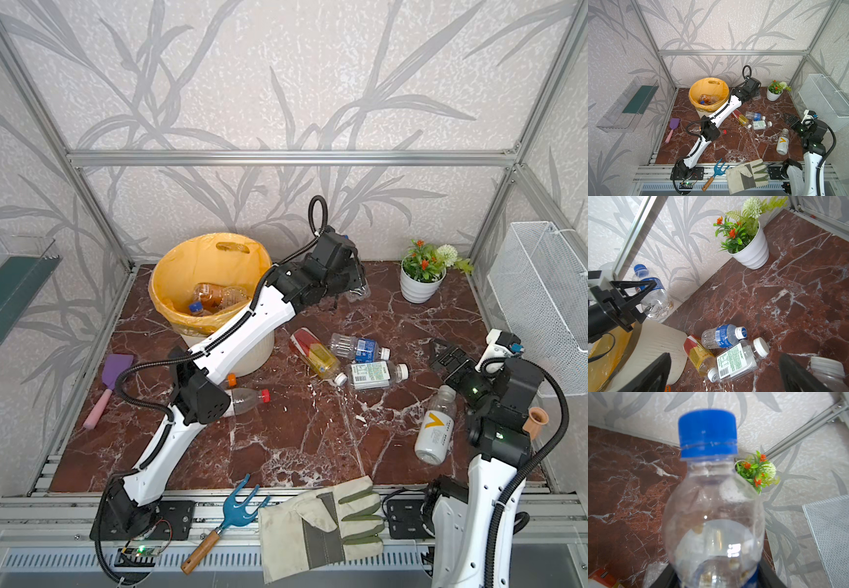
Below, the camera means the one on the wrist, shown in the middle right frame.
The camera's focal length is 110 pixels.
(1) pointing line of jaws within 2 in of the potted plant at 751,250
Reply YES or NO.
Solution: NO.
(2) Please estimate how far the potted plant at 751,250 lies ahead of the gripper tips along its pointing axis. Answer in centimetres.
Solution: ~29.9 cm.
